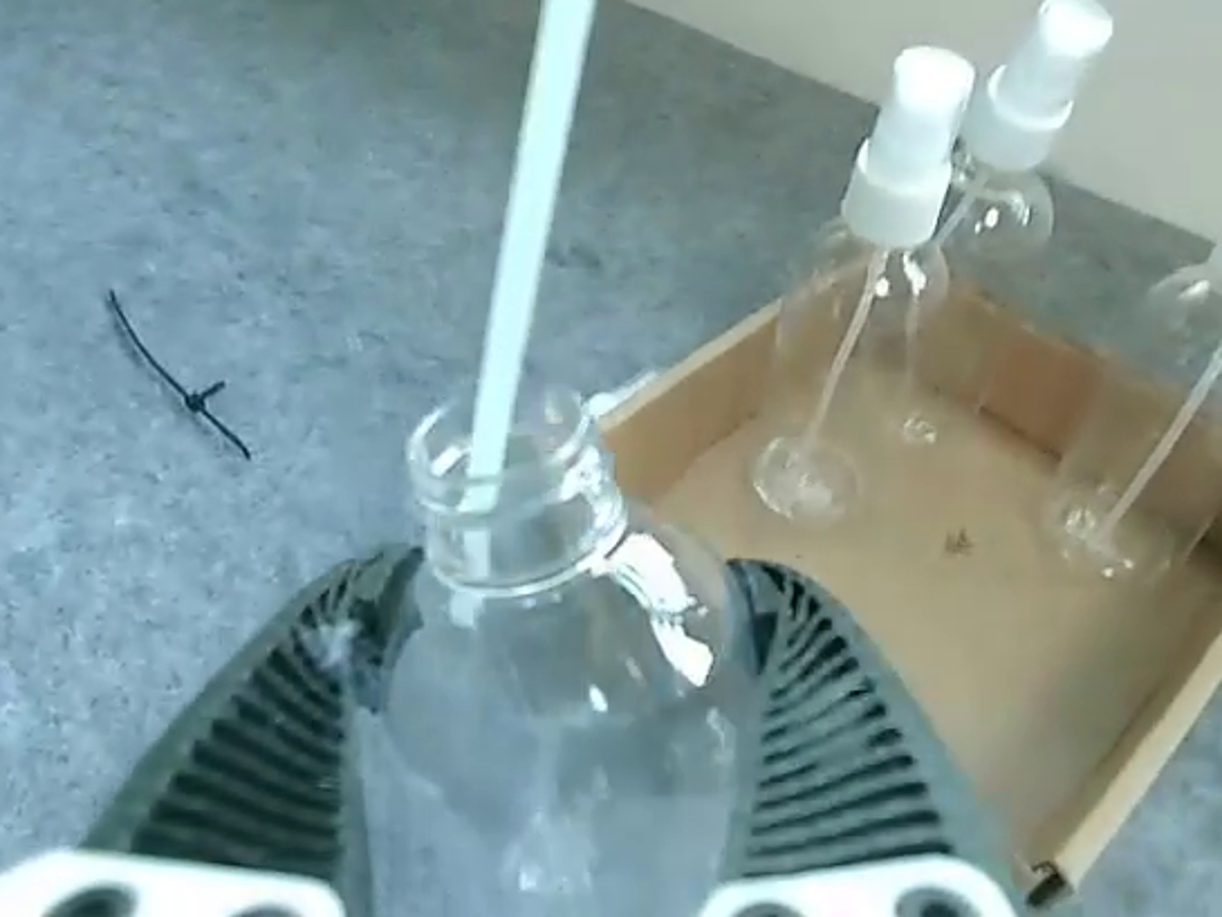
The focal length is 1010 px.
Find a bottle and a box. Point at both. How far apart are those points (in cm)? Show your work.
Bottle: pixel (846, 332), depth ≈ 27.2 cm
Box: pixel (1061, 682), depth ≈ 27.4 cm
Offset in the image plane ≈ 11.1 cm
Depth offset = 27.4 - 27.2 = 0.2 cm
Total distance = √(offset in the image plane² + depth offset²) = √(11.1² + 0.2²) = 11.1 cm
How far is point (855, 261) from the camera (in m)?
0.25
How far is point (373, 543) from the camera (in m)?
0.30
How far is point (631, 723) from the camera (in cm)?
10.7
